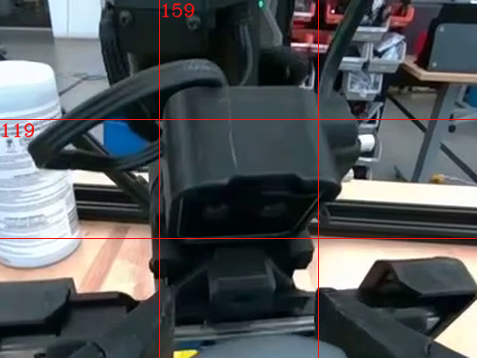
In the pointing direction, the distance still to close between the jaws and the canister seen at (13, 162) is 323 mm.
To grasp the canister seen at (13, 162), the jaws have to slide left.
